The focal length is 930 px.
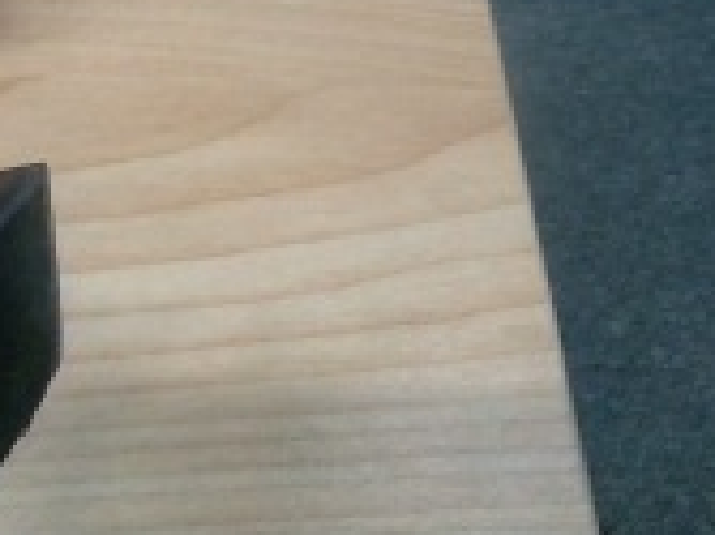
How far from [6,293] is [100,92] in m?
0.096

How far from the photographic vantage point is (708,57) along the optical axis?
116.0 cm

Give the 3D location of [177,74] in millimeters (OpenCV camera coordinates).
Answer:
(-34, -37, 174)

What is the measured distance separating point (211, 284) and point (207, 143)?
0.031 m

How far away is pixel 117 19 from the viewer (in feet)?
0.598

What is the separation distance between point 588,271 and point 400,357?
32.52 inches

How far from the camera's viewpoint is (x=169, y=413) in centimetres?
13.2

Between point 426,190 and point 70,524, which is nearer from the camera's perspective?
point 70,524

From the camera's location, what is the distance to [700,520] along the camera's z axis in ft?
2.600

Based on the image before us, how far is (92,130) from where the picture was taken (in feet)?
0.536

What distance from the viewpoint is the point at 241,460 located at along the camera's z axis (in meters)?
0.129

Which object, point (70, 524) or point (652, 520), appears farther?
point (652, 520)

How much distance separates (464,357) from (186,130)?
6.5cm

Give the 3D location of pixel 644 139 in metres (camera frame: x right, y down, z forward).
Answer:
(0.327, -0.148, 1.058)

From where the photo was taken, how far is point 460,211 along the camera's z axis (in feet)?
0.522

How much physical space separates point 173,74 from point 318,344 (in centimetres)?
6.5

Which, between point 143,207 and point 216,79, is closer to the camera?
point 143,207

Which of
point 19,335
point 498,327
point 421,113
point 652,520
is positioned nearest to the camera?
point 19,335

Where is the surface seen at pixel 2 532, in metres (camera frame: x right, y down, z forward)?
(-0.045, 0.034, 0.121)

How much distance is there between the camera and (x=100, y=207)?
0.153 m

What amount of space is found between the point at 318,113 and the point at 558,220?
0.833 meters

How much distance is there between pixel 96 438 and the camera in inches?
5.09

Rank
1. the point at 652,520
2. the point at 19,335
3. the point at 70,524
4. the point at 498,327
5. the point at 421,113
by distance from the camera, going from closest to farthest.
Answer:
1. the point at 19,335
2. the point at 70,524
3. the point at 498,327
4. the point at 421,113
5. the point at 652,520
